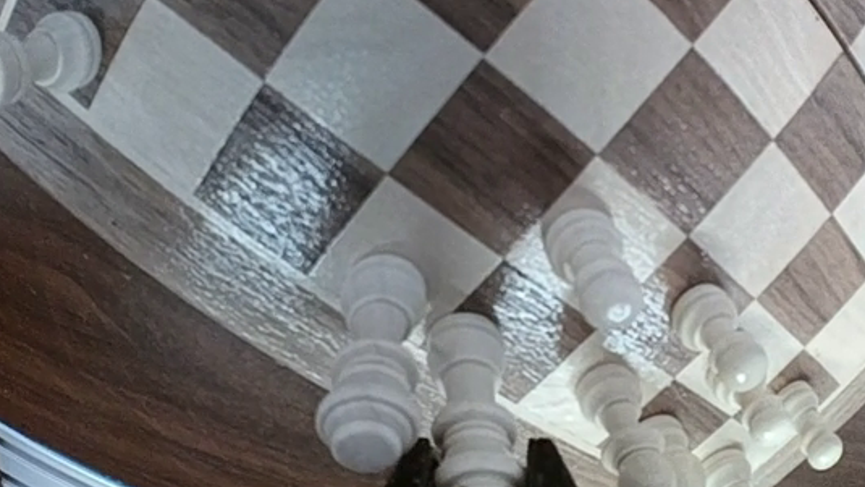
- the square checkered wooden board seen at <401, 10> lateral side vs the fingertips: left
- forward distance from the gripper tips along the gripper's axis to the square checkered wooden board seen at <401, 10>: 4 cm
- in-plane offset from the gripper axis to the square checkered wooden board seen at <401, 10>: 2 cm to the left, then 8 cm up
